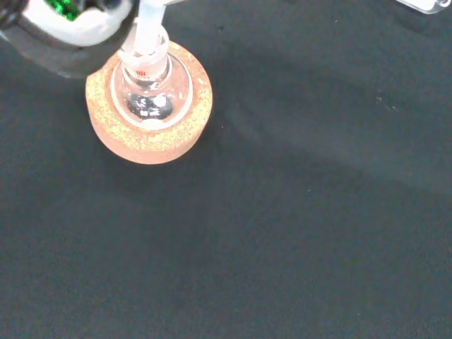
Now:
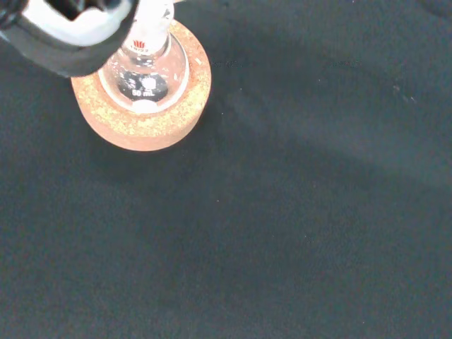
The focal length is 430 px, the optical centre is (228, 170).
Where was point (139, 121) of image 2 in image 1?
[149, 137]
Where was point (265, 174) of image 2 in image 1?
[264, 181]
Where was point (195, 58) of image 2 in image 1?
[198, 79]
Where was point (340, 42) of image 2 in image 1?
[326, 58]
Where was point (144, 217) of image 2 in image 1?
[155, 225]
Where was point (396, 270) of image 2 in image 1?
[386, 265]
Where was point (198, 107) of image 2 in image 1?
[201, 122]
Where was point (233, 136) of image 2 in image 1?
[233, 148]
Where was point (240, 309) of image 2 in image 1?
[246, 306]
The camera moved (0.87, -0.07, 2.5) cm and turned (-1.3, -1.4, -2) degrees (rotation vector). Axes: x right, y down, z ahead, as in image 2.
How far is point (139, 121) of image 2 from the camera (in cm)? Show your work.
Match in image 1: (149, 137)
Lens distortion: small
With the camera's turn undone = (149, 137) rotated by (1.3, 1.4, 2) degrees = (161, 125)
Shift in x = 161 - 139 = 22 px
Pixels from centre = 161 - 228 = -67 px
Depth = (focal length · move right - pixels from centre · move ahead) / shift = (430 · 0.87 - (-67) · 2.5) / 22 = (374.1 - (-167.5)) / 22 = 541.6 / 22 = 24.6 cm
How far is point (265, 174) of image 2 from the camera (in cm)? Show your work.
Match in image 1: (264, 181)
Lens distortion: small
With the camera's turn undone = (264, 181) rotated by (1.3, 1.4, 2) degrees = (274, 173)
Shift in x = 274 - 265 = 9 px, too small to triangulate
Depth ≈ 28.3 cm
